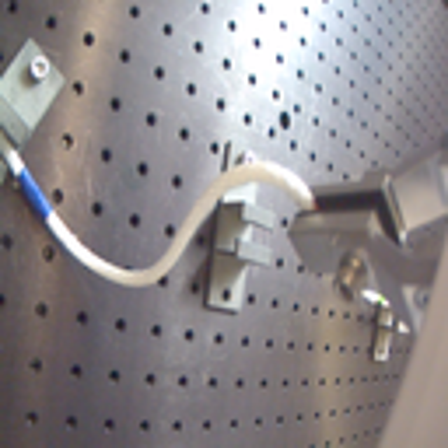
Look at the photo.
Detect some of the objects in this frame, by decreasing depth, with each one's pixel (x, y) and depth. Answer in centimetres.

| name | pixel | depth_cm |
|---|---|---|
| metal clamp block | [383, 341] | 37.4 |
| metal clamp block | [239, 215] | 23.4 |
| metal bolt | [40, 71] | 16.6 |
| metal clamp block | [29, 85] | 16.4 |

